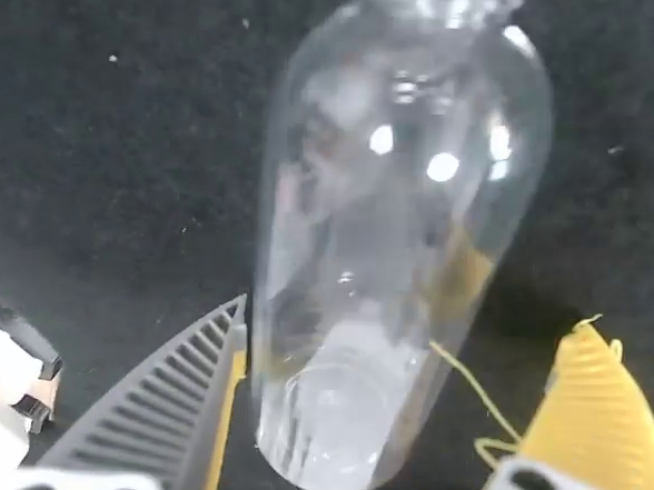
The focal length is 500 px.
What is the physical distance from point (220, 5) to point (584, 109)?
0.070 metres

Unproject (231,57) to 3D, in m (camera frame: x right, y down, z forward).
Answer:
(-0.019, -0.038, 0.102)

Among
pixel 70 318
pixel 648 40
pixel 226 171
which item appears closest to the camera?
pixel 648 40

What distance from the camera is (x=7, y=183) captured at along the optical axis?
13.8 cm

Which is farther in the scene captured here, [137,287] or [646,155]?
[137,287]

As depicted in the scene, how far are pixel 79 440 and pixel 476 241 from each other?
3.35 inches

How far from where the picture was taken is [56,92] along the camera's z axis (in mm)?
117

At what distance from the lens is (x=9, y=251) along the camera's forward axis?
6.13 inches

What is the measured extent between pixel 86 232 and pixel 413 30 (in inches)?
4.10

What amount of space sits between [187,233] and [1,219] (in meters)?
0.061

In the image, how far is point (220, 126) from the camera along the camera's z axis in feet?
0.367

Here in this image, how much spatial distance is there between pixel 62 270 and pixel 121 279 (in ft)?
0.068

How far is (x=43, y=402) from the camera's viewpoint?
0.689 ft

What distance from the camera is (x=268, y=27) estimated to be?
97 mm

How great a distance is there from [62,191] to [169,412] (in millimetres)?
77

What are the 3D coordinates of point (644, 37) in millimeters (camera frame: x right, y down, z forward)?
(52, -34, 84)

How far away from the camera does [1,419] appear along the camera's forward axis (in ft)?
0.715

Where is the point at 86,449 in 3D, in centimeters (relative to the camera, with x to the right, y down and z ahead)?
(-3.8, 3.2, 7.8)

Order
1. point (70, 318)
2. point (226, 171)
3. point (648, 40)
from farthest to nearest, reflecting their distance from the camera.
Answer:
point (70, 318)
point (226, 171)
point (648, 40)

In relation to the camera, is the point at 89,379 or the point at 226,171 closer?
the point at 226,171

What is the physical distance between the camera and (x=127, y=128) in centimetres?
11.8

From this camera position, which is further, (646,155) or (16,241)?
(16,241)

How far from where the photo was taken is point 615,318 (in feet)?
0.388
